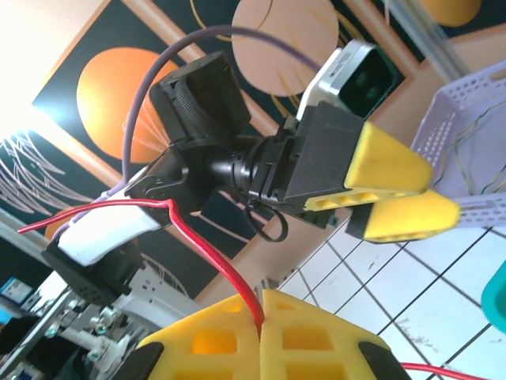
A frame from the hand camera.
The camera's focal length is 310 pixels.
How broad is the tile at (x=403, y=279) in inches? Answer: 3.6 inches
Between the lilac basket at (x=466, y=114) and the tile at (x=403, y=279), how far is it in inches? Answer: 15.8 inches
